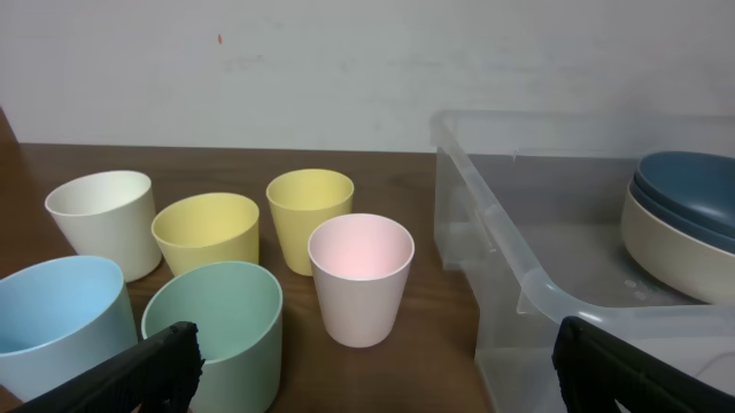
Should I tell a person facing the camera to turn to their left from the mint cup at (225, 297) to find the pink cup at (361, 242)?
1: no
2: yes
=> 2
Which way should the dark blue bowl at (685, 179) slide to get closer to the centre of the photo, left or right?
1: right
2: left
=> 2
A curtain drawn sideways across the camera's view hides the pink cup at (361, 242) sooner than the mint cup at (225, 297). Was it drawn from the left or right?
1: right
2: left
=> 1
